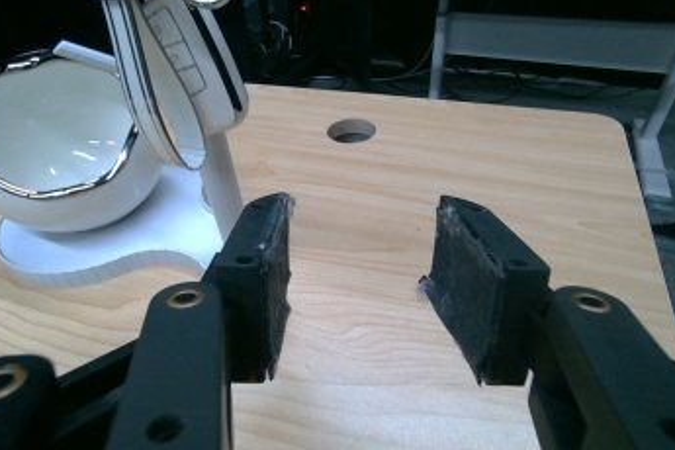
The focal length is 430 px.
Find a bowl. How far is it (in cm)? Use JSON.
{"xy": [59, 165], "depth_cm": 34.6}
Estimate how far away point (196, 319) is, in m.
0.065
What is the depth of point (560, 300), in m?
0.069
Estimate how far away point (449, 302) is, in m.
0.097
